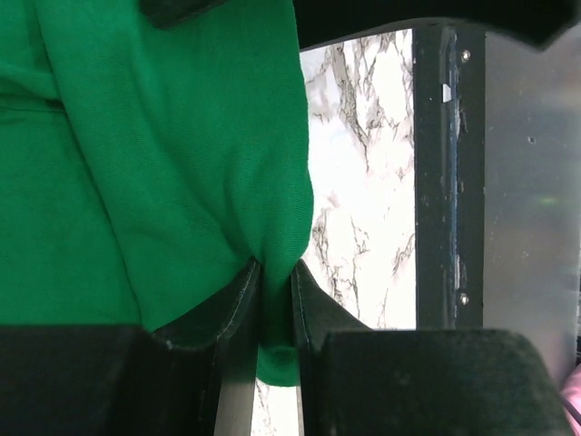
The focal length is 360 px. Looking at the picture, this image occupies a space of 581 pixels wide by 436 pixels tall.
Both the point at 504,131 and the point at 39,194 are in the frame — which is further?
the point at 504,131

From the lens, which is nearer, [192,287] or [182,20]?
[182,20]

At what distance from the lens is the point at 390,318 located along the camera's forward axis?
298 millimetres

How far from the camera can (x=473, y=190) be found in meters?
0.367

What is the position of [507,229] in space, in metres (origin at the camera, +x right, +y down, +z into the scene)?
(0.261, 0.009, 0.429)

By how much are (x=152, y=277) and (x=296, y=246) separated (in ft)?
0.219

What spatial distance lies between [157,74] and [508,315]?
1.612ft

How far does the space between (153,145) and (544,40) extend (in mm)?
148

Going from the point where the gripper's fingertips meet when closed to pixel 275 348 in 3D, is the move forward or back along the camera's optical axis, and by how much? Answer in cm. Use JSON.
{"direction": "back", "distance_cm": 1.8}

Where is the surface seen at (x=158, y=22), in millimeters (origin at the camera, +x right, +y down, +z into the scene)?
(-46, -69, 121)

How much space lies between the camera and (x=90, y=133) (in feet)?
0.444

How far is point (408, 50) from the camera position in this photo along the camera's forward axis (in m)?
0.287

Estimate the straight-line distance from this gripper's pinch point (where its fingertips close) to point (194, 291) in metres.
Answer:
0.037

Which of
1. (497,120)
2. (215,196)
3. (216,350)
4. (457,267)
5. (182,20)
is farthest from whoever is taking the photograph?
(497,120)

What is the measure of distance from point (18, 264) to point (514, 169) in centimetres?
48.3

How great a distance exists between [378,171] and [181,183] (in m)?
0.174

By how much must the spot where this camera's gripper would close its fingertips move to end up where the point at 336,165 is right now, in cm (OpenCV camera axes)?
(3.6, -5.8, 9.7)

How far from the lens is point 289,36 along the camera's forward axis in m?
0.124

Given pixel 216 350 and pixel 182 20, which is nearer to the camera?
pixel 216 350

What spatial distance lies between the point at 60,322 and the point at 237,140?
0.107 m

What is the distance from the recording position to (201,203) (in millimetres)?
143

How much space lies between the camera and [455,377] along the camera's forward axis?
3.0 cm

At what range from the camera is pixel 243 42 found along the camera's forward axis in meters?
0.128

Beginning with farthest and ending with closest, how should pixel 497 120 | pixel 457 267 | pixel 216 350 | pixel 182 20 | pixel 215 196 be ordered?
pixel 497 120
pixel 457 267
pixel 215 196
pixel 182 20
pixel 216 350

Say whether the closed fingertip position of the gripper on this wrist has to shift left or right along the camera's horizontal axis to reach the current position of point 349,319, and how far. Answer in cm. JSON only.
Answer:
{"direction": "right", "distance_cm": 2.0}

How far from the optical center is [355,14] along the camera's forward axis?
15.4cm

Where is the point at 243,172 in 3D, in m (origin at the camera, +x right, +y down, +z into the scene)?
(-0.018, -0.019, 0.132)
